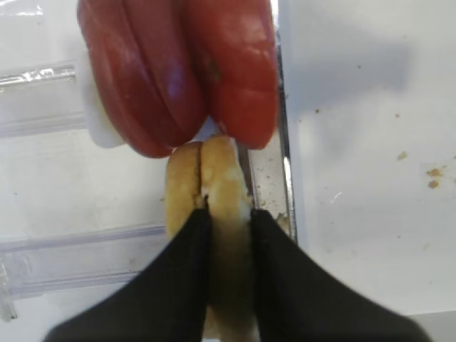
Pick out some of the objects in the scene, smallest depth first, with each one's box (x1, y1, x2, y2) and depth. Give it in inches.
1. red tomato slice: [183, 0, 279, 149]; 4.9 in
2. red tomato slice: [124, 0, 207, 137]; 5.1 in
3. red tomato slice: [78, 0, 192, 157]; 5.1 in
4. clear plastic tray: [0, 62, 85, 138]; 7.6 in
5. clear plastic tray: [0, 226, 167, 321]; 8.8 in

